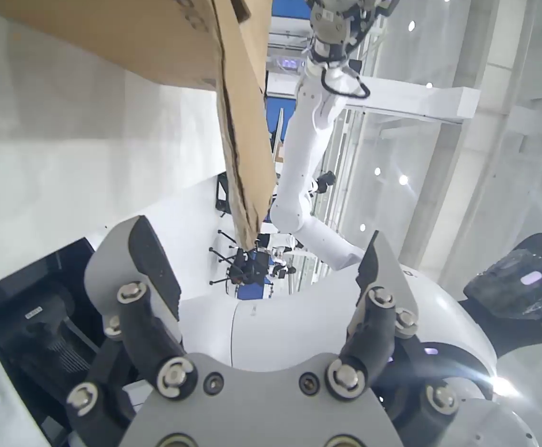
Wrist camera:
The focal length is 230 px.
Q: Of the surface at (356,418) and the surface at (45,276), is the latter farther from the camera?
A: Yes
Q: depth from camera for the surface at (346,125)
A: 596.2 centimeters
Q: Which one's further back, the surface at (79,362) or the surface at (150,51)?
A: The surface at (79,362)
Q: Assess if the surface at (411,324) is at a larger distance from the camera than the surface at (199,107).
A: No
